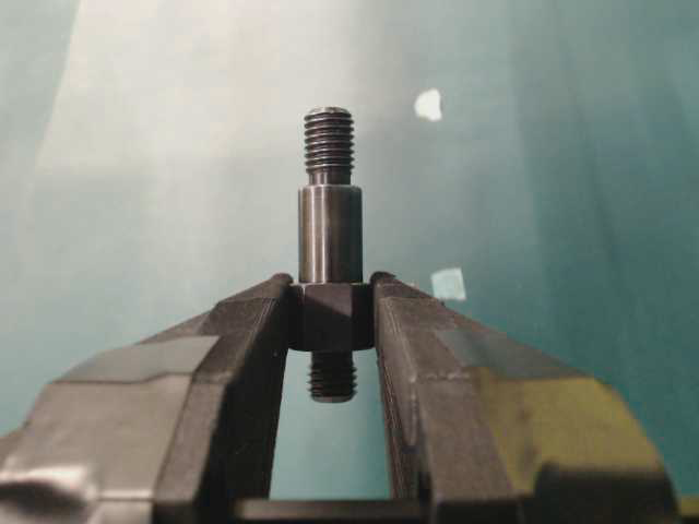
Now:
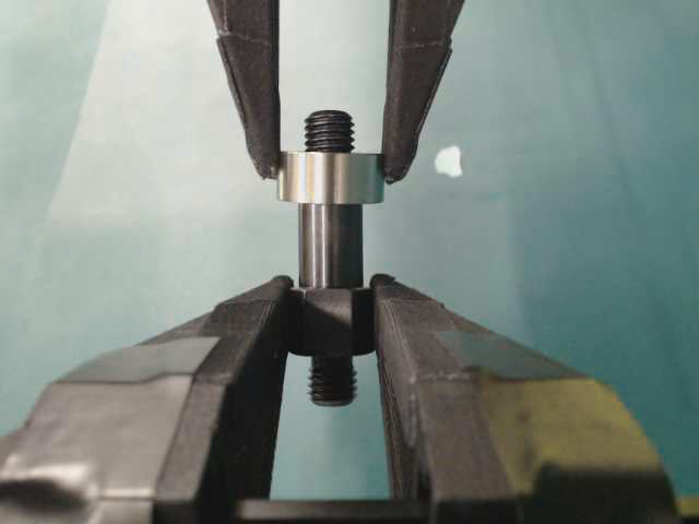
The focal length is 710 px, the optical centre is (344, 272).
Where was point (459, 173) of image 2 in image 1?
[438, 116]
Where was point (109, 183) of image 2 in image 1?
[96, 131]
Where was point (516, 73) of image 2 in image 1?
[495, 17]
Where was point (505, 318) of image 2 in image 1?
[482, 257]
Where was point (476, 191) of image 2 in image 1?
[456, 135]
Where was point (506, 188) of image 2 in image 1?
[485, 131]
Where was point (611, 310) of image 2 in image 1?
[583, 248]
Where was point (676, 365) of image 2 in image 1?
[644, 299]
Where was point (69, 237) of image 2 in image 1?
[58, 184]
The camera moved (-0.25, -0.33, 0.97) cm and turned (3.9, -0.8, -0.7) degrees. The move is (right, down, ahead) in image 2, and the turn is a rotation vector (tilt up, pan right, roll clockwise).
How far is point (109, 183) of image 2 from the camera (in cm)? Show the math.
Same point in image 1: (96, 131)
Lens distortion: small
Without the rotation = (96, 131) rotated by (-3.9, 0.8, 0.7) degrees = (111, 178)
Parallax in y = 178 - 183 = -5 px, too small to triangulate
Estimated depth ≈ 30.5 cm
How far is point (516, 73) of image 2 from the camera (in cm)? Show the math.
Same point in image 1: (495, 17)
Lens distortion: small
Without the rotation = (495, 17) rotated by (-3.9, 0.8, 0.7) degrees = (505, 72)
Parallax in x = 505 - 516 = -11 px
Pixels from centre = 505 - 344 = 161 px
Depth = (focal length × move right - pixels from centre × move ahead) / parallax = (710 × (-0.25) - 161 × 0.97) / (-11) = (-177.5 - 156.17) / (-11) = -333.67 / (-11) = 30.3 cm
